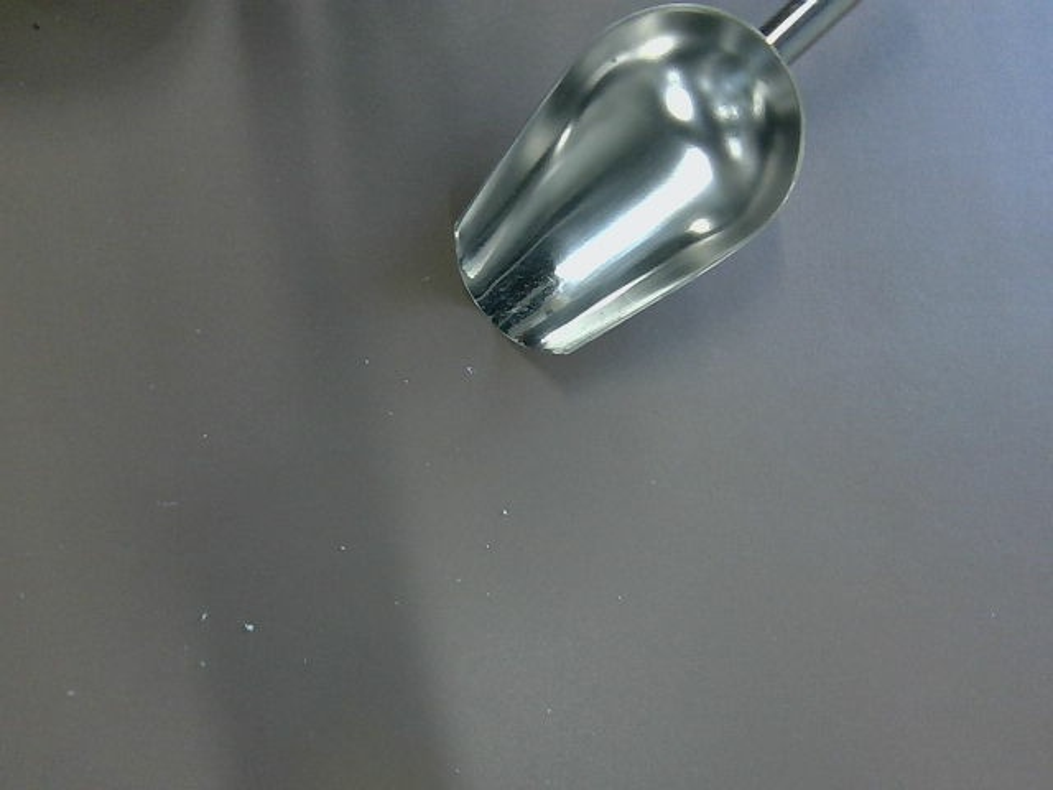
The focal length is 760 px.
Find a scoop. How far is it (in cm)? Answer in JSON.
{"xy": [634, 173], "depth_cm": 30.4}
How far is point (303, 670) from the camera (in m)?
0.323
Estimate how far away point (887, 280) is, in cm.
33.4
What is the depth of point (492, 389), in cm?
32.7
